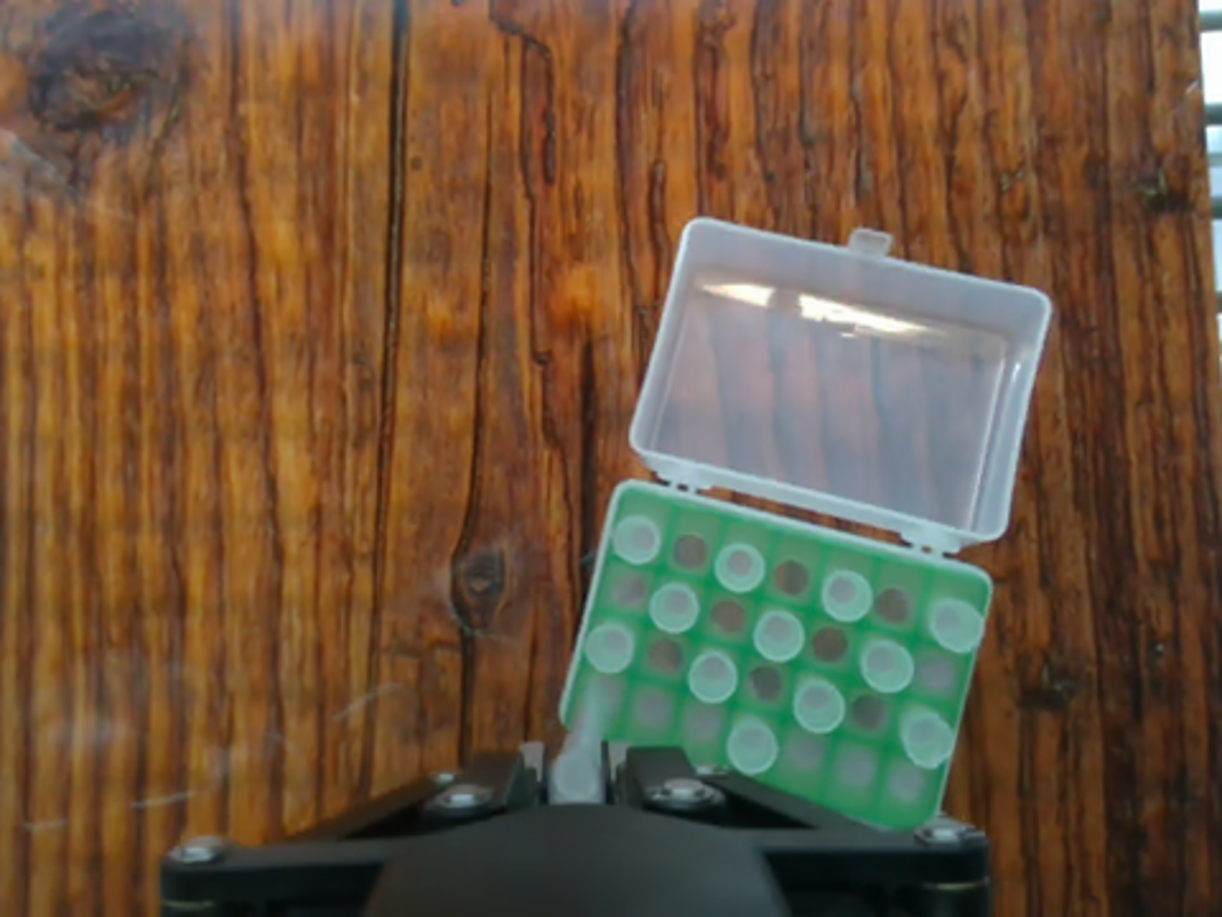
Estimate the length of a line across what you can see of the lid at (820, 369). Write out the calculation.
Actual span: about 15.1 cm
Edges: (661, 329), (1024, 421)
Apparent span = sqrt((1024 - 661)^2 + (421 - 329)^2) = 374 px
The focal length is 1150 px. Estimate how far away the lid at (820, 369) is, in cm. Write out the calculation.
Depth = focal length * actual span / apparent span = 1150 * 15.1 / 374 = 46.4 cm
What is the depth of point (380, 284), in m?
0.529
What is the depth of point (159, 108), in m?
0.544
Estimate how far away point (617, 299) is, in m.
0.516
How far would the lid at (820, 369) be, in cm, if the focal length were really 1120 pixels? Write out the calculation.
Depth = focal length * actual span / apparent span = 1120 * 15.1 / 374 = 45.2 cm
